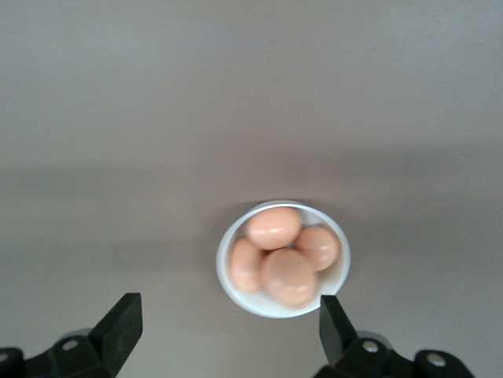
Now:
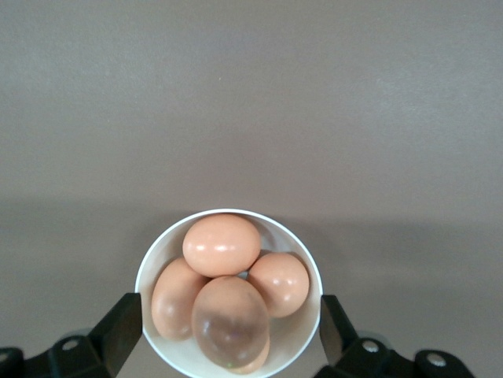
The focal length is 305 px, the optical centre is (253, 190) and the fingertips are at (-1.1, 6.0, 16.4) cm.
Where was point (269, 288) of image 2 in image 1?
[311, 253]
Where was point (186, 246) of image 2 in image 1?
[251, 231]
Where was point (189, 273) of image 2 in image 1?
[253, 249]
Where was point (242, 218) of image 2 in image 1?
[285, 208]
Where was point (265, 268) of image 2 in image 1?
[306, 241]
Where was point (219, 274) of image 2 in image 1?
[276, 248]
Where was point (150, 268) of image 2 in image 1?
[226, 247]
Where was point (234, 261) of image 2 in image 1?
[285, 238]
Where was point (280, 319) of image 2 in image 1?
[321, 270]
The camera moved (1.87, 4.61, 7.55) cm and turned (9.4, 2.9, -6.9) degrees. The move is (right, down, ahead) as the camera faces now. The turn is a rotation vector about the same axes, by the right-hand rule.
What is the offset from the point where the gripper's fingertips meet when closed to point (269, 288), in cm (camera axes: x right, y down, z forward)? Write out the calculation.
Same point in image 1: (311, 253)
Lens distortion: small
Without the rotation = (311, 253) rotated by (-9.4, -2.9, 6.9) degrees = (286, 313)
Parallax in y = 313 - 288 = 25 px
Pixels from centre = 313 - 190 = 123 px
Depth = (focal length · move down - pixels from centre · move ahead) / parallax = (305 · 4.61 - 123 · 7.55) / 25 = (1406.05 - 928.65) / 25 = 477.4 / 25 = 19.1 cm
Right of the camera = (x - centre x) · depth / focal length = (269 - 253) · 19.1 / 305 = 1.0 cm
Down from the camera = (y - centre y) · depth / focal length = (288 - 190) · 19.1 / 305 = 6.1 cm
Offset = (right, down, depth) - fingertips = (1.0, 6.1, 19.1) - (-1.1, 6.0, 16.4) = (2.1, 0.1, 2.7) cm
Would the fingertips close on that exact spot? no
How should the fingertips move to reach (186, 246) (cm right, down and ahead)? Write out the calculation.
Same point in image 1: (251, 231)
Lens distortion: small
Without the rotation = (251, 231) rotated by (-9.4, -2.9, 6.9) degrees = (227, 282)
Parallax in x = 227 - 186 = 41 px
Pixels from centre = 227 - 253 = -26 px
Depth = (focal length · move right - pixels from centre · move ahead) / parallax = (305 · 1.87 - (-26) · 7.55) / 41 = (570.35 - (-196.3)) / 41 = 766.65 / 41 = 18.7 cm
Right of the camera = (x - centre x) · depth / focal length = (186 - 253) · 18.7 / 305 = -4.1 cm
Down from the camera = (y - centre y) · depth / focal length = (246 - 190) · 18.7 / 305 = 3.4 cm
Offset = (right, down, depth) - fingertips = (-4.1, 3.4, 18.7) - (-1.1, 6.0, 16.4) = (-3.0, -2.6, 2.3) cm
Would the fingertips close on that exact spot? no
